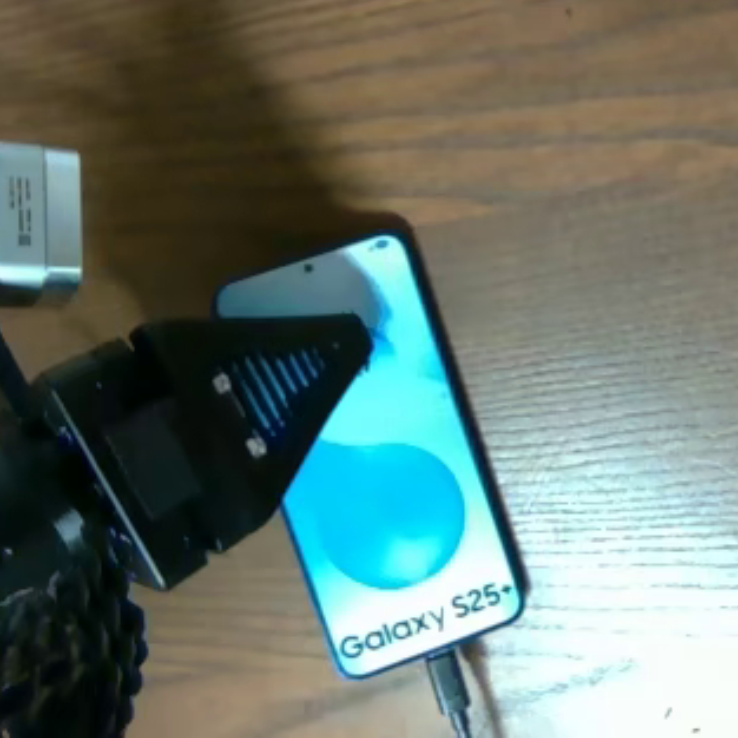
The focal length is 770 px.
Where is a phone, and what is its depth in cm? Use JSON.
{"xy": [390, 501], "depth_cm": 28.3}
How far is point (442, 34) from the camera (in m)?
0.277
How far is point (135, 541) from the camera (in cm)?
19.0
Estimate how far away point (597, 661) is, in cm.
29.4
